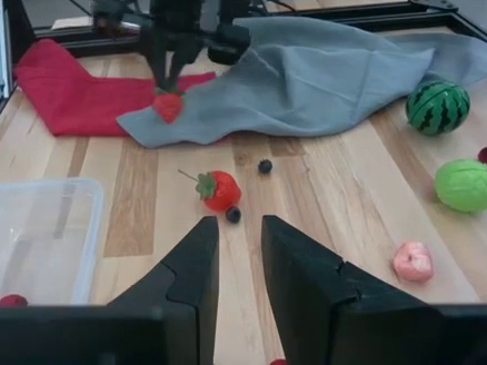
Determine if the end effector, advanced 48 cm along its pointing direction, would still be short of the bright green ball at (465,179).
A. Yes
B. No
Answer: B.
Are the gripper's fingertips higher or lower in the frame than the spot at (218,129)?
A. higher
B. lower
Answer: B.
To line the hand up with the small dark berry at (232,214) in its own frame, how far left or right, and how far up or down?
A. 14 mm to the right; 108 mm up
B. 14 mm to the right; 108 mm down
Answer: B.
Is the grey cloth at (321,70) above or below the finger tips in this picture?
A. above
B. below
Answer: A.
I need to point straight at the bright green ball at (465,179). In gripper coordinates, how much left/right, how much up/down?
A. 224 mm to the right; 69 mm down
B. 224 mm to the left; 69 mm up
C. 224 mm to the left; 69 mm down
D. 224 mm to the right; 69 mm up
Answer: A.
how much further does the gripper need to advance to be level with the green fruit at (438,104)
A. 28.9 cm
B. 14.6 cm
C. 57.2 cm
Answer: A.
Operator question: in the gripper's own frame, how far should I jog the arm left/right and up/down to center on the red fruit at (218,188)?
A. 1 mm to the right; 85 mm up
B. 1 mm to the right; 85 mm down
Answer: B.
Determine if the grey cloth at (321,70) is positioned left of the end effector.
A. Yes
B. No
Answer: B.
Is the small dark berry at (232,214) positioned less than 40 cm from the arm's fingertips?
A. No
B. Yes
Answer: B.
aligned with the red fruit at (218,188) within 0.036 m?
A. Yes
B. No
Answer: B.
